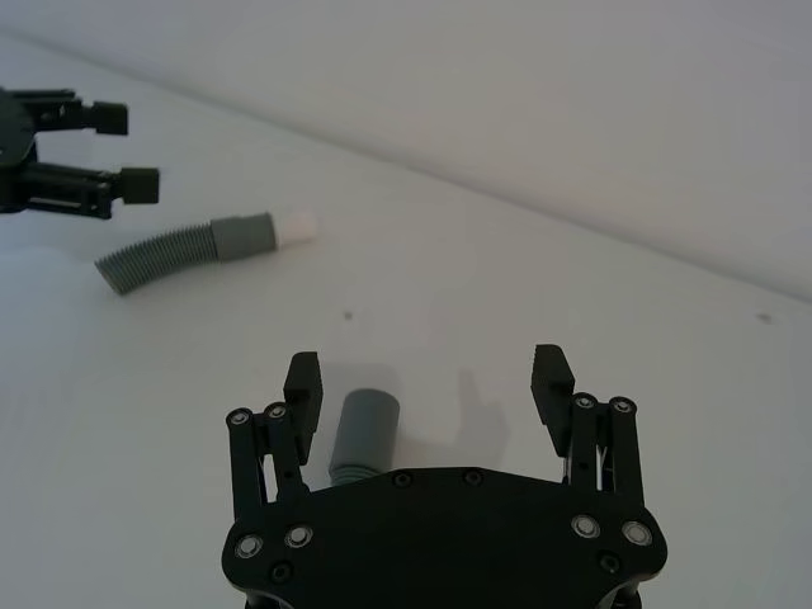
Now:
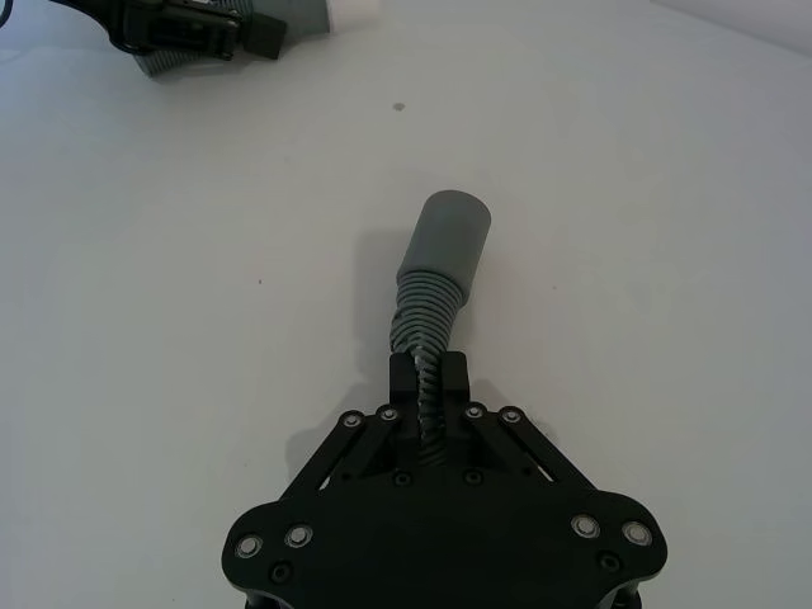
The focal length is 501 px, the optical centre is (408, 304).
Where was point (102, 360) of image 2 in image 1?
[59, 591]
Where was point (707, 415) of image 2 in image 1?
hidden
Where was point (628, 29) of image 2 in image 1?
[526, 236]
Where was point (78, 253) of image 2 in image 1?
[39, 473]
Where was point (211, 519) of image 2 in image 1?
out of view
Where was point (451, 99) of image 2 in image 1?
[387, 302]
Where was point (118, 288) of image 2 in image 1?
[81, 508]
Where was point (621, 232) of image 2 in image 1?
[539, 415]
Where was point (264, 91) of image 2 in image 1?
[224, 302]
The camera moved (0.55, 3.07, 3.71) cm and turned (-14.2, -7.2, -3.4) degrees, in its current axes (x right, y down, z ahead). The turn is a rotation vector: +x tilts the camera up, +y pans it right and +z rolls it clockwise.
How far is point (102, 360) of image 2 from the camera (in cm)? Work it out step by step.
In image 1: (59, 591)
Lens distortion: small
Without the rotation = (59, 591) rotated by (14.2, 7.2, 3.4) degrees = (161, 415)
Shift in x = 161 − 102 = 59 px
Pixels from centre = 161 − 408 = -247 px
Depth = (focal length × move right − pixels from centre × move ahead) ÷ shift = (501 × 0.55 − (-247) × 3.71) ÷ 59 = (275.55 − (-916.37)) ÷ 59 = 1191.92 ÷ 59 = 20.2 cm
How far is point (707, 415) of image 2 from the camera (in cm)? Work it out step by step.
In image 1: hidden, so can't triangulate
Estimated depth ≈ 18.9 cm
